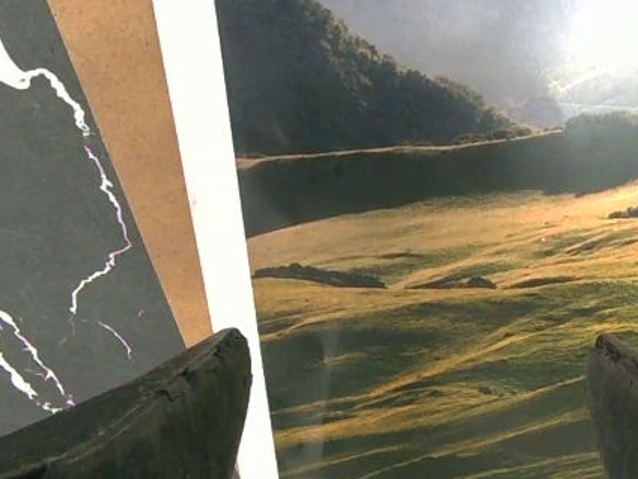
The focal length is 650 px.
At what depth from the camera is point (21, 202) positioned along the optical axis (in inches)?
7.28

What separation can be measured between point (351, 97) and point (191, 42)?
37mm

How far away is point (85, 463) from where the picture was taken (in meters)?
0.082

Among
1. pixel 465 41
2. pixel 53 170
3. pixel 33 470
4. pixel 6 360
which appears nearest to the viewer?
pixel 33 470

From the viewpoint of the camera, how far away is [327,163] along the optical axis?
0.544 ft

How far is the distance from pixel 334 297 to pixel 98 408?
9.6 cm

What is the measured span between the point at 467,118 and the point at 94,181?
0.097m

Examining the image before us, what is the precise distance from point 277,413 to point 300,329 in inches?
1.45

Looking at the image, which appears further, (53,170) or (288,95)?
(53,170)

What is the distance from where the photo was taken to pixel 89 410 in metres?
0.101

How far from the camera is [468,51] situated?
0.147 metres

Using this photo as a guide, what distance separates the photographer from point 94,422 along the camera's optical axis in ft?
0.312

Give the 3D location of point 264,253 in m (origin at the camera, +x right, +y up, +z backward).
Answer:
(-0.014, -0.004, -0.182)

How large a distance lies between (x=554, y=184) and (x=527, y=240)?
0.70 inches

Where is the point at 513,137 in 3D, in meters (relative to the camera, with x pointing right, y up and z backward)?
(0.048, 0.025, -0.157)

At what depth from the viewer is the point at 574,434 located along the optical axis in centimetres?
21.1

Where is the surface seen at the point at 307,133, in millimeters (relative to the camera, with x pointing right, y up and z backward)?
(-2, 26, -162)

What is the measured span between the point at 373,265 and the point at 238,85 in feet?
0.195

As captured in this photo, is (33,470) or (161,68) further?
(161,68)

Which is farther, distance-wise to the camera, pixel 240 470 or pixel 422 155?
pixel 240 470

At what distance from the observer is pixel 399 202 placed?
0.556ft

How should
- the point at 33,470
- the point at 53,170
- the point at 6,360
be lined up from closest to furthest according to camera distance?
the point at 33,470 → the point at 53,170 → the point at 6,360

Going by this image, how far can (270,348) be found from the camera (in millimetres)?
200
